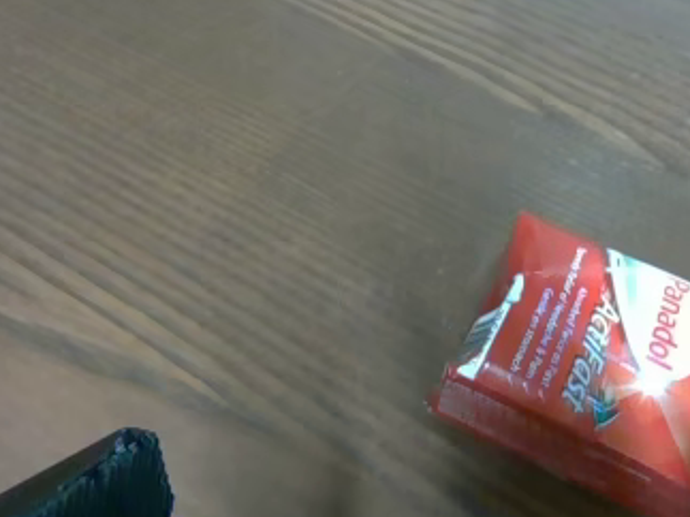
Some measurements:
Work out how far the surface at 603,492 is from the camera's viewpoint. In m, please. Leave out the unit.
0.201
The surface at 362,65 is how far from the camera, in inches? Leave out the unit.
12.8
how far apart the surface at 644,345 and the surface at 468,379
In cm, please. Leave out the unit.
5.5
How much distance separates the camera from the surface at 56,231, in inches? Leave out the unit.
10.5
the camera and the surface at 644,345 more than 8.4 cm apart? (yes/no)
yes
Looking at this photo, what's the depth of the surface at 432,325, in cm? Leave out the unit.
24.5
